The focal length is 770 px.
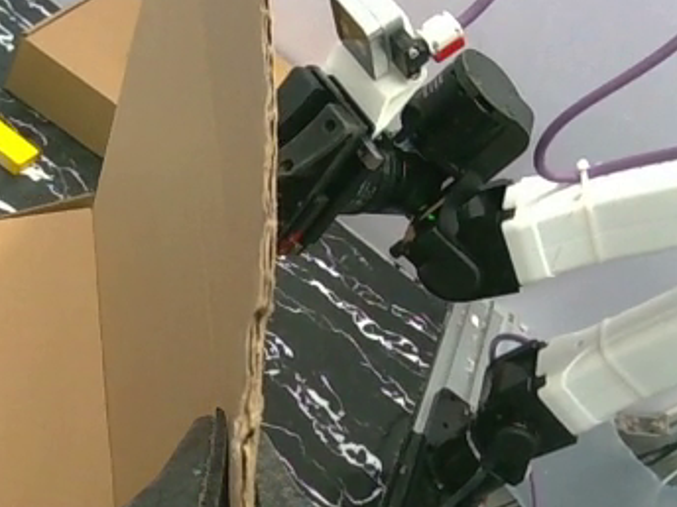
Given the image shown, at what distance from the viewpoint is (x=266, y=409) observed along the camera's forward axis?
2.062ft

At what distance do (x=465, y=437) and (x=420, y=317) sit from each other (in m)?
0.209

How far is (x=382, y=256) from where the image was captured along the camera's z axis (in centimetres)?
88.2

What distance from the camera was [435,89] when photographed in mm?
501

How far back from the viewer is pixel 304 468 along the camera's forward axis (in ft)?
1.998

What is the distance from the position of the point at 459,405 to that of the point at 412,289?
6.09 inches

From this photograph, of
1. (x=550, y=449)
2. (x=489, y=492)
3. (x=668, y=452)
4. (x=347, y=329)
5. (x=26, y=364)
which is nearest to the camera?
(x=26, y=364)

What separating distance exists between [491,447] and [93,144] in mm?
439

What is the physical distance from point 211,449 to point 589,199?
427mm

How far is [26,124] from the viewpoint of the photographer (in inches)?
26.94

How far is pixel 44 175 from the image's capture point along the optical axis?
25.78 inches

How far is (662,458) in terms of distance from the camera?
36.30 inches

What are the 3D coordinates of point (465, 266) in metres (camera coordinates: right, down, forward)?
(0.083, 0.010, 0.531)

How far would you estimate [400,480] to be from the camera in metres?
0.654

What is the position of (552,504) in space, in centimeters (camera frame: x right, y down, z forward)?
(21.0, 24.8, 76.5)

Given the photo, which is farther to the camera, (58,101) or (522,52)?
(522,52)

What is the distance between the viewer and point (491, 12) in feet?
2.559

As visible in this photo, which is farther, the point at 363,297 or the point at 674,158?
the point at 363,297

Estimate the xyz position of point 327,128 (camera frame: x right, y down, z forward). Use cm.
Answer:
(-0.7, -6.9, 44.6)

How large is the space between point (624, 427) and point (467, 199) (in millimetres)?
535

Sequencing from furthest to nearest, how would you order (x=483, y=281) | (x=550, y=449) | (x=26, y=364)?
(x=550, y=449) > (x=483, y=281) > (x=26, y=364)

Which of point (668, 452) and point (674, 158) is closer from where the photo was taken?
point (674, 158)

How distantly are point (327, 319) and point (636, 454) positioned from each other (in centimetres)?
42.7
